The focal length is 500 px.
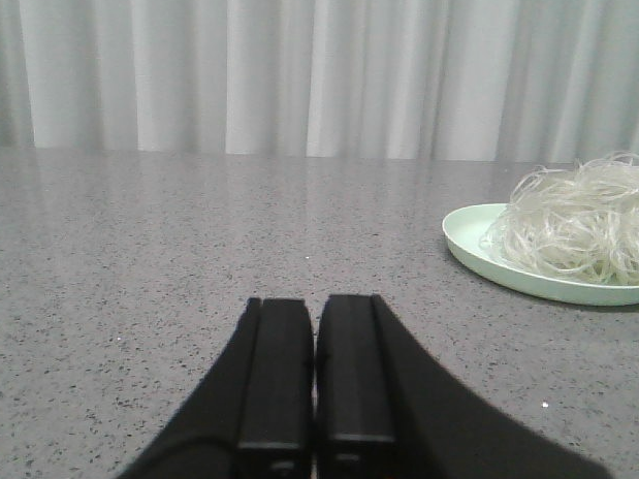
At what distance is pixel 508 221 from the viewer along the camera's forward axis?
42.7 centimetres

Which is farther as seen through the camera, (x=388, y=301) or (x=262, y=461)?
(x=388, y=301)

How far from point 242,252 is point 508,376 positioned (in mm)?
230

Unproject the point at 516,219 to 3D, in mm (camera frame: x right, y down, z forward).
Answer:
(161, -17, 416)

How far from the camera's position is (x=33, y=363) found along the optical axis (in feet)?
0.903

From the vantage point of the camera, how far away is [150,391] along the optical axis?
25.8 cm

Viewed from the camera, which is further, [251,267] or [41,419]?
[251,267]

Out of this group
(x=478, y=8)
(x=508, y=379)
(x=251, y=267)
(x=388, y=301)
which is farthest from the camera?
(x=478, y=8)

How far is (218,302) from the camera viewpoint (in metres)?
0.344

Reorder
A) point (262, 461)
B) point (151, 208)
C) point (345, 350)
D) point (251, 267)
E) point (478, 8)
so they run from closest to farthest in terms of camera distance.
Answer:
point (262, 461)
point (345, 350)
point (251, 267)
point (151, 208)
point (478, 8)

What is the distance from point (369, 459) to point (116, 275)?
1.115 ft

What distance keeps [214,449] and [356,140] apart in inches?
30.50

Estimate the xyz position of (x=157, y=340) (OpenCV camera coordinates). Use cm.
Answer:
(-9.5, 5.9, 30.0)

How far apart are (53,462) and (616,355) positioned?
0.985 ft

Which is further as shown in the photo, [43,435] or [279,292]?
[279,292]

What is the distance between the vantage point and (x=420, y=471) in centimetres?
6.7

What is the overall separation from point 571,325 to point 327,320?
282mm

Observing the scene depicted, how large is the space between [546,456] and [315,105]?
2.428ft

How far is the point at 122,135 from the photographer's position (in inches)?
30.78

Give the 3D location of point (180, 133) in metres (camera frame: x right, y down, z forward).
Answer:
(-0.218, -0.166, 0.787)

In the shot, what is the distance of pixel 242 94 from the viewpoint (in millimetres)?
755

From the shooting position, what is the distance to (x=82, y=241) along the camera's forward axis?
1.433 feet

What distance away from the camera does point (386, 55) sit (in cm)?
75.6
